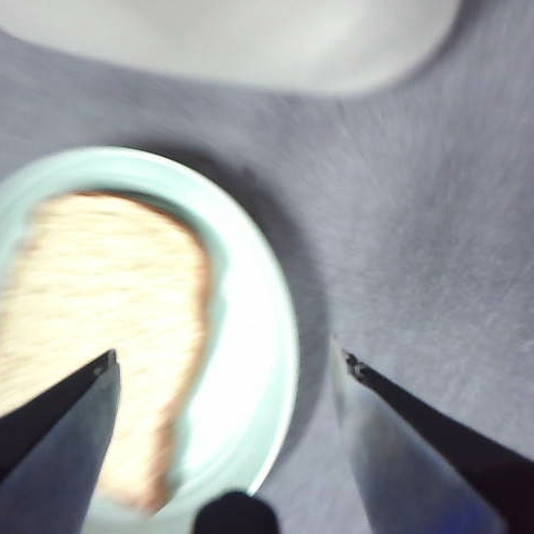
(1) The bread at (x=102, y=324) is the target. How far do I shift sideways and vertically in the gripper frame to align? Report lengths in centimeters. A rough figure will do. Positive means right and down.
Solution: [-6, 5]
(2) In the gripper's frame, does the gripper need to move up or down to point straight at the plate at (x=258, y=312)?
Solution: down
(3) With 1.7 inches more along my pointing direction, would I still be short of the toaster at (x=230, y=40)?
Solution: yes
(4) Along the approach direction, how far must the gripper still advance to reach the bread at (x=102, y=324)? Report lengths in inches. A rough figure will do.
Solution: 4
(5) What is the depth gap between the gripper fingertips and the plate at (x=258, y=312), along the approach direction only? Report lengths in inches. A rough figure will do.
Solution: 4
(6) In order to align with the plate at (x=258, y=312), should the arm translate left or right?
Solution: right
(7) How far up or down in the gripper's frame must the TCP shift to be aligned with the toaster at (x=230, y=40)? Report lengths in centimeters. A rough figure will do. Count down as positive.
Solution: -8
